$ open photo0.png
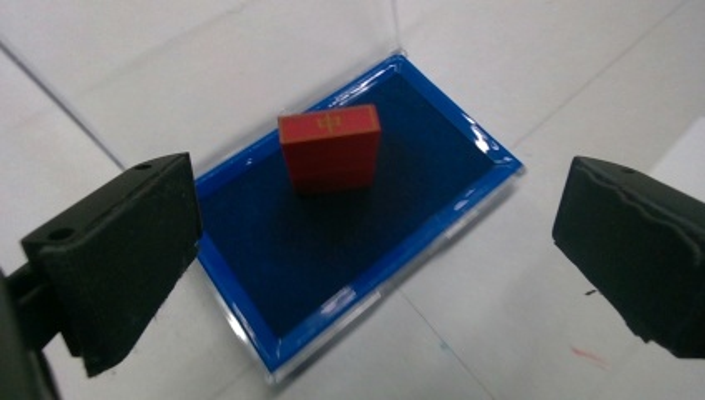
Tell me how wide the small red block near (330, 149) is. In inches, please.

Roughly 1.2 inches

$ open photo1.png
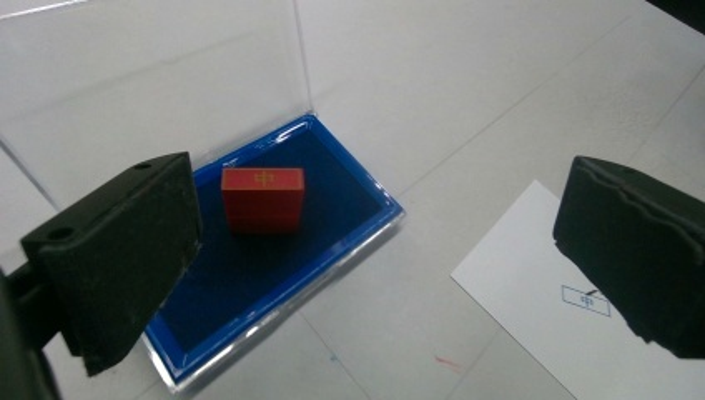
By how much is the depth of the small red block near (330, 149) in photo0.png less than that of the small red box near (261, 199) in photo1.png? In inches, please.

1.1 inches

